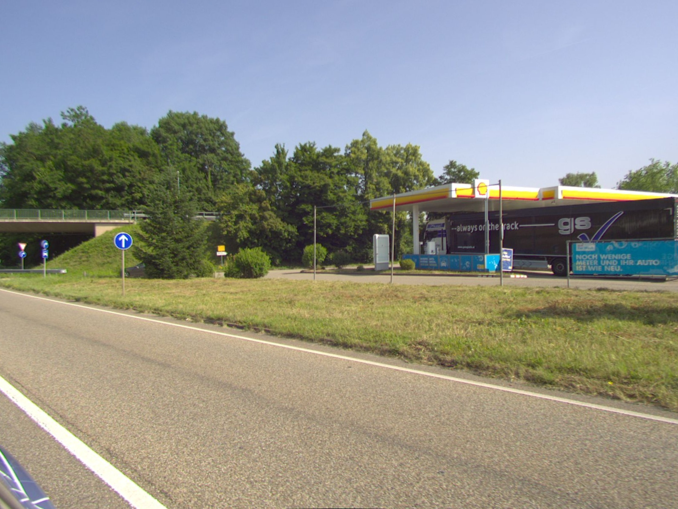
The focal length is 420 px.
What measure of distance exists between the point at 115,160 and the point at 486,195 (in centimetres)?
5243

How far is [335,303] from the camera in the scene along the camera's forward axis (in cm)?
1172

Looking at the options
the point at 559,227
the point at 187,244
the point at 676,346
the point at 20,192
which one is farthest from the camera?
the point at 20,192

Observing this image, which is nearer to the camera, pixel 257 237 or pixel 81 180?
pixel 257 237

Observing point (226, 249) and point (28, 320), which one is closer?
point (28, 320)

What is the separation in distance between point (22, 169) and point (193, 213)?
5365 centimetres

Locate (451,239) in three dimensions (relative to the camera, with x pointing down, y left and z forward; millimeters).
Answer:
(-1128, -8558, 32190)

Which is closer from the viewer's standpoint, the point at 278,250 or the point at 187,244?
the point at 187,244

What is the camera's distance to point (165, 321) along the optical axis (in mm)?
10936

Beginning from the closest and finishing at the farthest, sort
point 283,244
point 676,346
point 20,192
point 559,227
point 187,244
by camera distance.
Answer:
1. point 676,346
2. point 559,227
3. point 187,244
4. point 283,244
5. point 20,192

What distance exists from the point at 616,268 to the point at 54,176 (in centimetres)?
6334

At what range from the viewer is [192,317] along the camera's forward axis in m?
10.9

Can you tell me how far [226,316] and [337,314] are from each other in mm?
2658

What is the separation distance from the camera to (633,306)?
9.02 metres

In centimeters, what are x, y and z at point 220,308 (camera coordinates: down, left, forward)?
(140, 315, 1125)

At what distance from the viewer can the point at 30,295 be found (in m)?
20.6

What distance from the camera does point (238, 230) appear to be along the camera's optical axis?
4563cm

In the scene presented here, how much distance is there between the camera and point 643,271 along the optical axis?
41.3 ft

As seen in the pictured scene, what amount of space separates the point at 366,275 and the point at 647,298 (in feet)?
66.0

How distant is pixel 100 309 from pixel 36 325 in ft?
12.0

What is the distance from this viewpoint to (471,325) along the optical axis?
772 centimetres

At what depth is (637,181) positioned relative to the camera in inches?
2769

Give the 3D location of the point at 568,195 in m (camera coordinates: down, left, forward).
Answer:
(-4.00, -16.05, 29.50)
